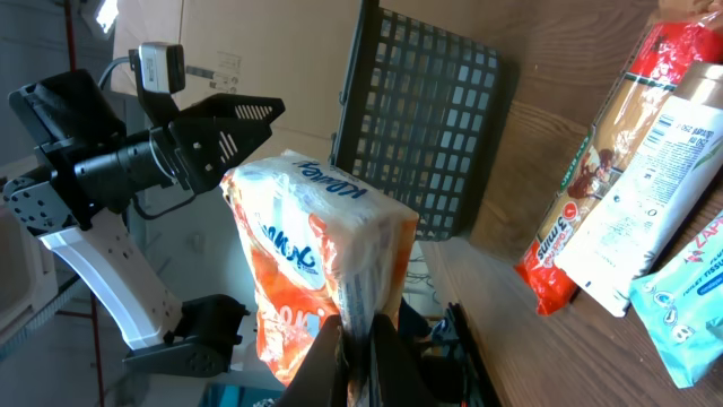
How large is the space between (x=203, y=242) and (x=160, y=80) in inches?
127.51

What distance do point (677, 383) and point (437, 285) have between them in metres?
0.554

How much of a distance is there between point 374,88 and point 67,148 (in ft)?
1.299

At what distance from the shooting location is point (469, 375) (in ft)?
1.764

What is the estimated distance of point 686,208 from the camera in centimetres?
27.4

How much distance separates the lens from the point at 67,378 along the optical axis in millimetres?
3134

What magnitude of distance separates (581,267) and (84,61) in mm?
3265

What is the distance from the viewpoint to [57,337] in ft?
9.821

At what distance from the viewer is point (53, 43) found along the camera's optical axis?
2524 mm

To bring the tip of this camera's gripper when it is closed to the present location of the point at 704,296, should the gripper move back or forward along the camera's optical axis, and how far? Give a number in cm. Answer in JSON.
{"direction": "forward", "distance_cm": 14.1}

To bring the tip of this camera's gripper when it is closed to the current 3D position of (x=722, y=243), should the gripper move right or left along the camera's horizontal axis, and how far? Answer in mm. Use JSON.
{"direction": "right", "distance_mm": 231}

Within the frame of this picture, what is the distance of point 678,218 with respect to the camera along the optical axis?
0.278 m

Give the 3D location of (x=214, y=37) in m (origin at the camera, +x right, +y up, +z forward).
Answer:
(-0.348, 0.396, 0.879)

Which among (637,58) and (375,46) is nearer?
(637,58)

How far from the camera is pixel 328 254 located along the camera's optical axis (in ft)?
0.283

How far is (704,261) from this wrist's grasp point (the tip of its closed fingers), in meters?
0.270

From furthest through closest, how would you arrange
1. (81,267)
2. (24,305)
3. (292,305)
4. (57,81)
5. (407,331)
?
1. (24,305)
2. (407,331)
3. (81,267)
4. (57,81)
5. (292,305)

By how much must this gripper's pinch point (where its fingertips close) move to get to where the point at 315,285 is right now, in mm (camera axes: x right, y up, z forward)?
(-11, 12, 5)

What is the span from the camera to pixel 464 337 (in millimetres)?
592

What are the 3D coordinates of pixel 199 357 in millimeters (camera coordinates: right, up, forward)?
(-203, -199, 465)

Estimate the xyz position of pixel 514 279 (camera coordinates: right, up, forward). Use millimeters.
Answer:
(219, -109, 511)

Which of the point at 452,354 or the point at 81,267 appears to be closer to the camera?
the point at 81,267

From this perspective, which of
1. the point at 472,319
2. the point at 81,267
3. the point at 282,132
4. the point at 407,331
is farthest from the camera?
the point at 282,132

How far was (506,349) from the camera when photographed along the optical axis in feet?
1.632

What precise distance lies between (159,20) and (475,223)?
0.862 m

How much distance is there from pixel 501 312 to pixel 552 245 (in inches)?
7.28

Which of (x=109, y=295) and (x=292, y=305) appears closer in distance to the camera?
(x=292, y=305)
